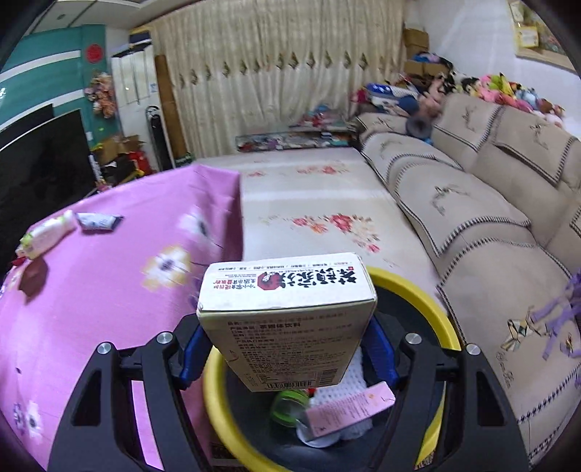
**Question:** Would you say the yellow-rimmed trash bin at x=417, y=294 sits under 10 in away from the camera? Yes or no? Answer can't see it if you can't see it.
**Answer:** yes

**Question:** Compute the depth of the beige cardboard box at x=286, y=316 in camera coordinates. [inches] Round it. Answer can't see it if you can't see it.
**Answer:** approx. 3 in

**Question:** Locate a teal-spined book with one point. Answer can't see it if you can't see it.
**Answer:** can't see it

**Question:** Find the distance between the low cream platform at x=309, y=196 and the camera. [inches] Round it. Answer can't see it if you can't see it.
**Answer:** approx. 53 in

